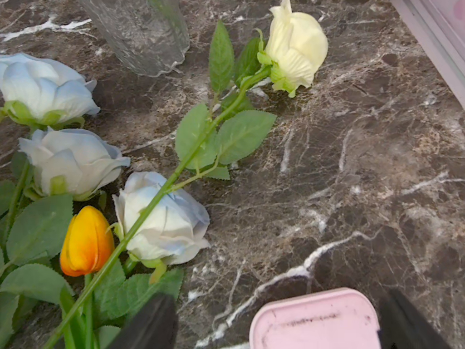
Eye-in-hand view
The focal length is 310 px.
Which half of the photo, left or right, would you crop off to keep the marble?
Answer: Left.
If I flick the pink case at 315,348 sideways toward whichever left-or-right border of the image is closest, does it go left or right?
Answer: Right.
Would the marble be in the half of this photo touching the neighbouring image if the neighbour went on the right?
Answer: Yes.
